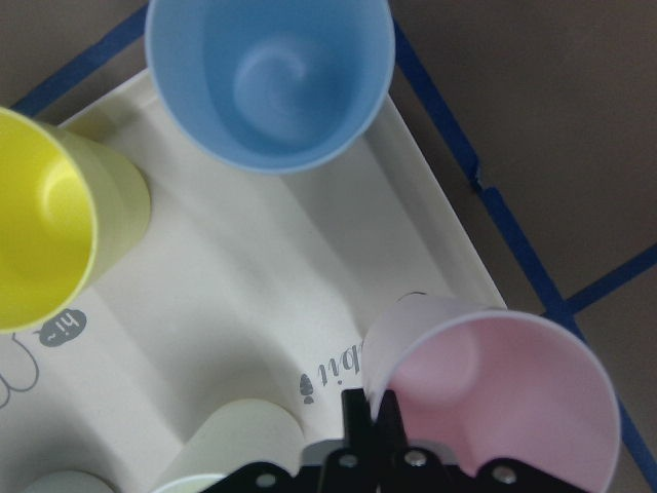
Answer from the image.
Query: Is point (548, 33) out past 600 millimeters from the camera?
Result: No.
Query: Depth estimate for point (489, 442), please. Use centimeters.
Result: About 18.8 centimeters.
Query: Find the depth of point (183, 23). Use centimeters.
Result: About 15.7 centimeters.
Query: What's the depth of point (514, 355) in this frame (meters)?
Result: About 0.191 meters.
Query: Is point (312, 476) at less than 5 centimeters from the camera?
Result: No.
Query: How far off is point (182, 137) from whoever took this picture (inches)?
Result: About 9.1 inches.
